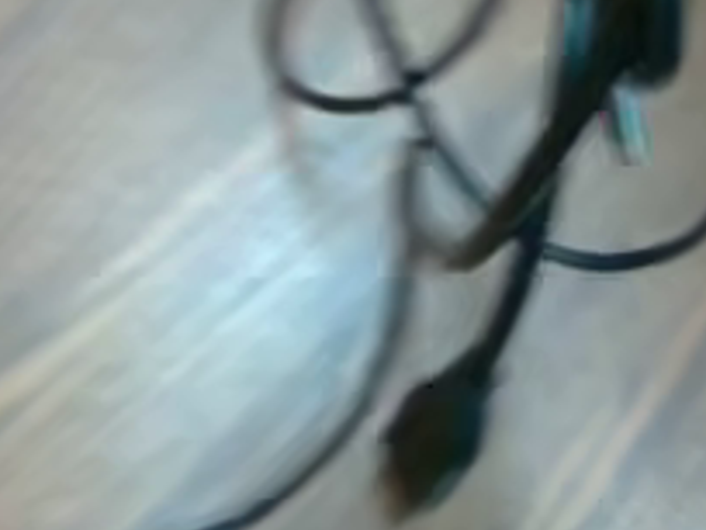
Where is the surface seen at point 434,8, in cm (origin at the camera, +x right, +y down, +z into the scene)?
(3.2, -9.8, 43.1)

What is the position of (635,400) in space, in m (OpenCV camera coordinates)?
(0.105, 0.050, 0.409)

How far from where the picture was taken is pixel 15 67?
1.411ft

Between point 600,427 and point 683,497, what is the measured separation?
40 mm

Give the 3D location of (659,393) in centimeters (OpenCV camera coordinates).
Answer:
(11.4, 4.8, 41.0)

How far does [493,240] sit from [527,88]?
6.1 cm

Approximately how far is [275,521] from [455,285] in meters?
0.104

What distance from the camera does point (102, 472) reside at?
410 millimetres

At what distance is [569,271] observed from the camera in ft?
1.365

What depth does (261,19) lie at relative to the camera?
1.414 feet

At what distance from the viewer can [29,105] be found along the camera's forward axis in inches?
16.84

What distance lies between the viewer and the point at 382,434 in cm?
41.0

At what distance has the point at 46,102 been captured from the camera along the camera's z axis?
16.85 inches

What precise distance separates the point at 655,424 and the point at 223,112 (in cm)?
19.7

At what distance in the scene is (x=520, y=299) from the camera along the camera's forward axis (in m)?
0.415

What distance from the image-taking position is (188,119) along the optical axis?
0.426m

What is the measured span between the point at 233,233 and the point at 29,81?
9.2 cm

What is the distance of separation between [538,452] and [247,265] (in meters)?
0.125
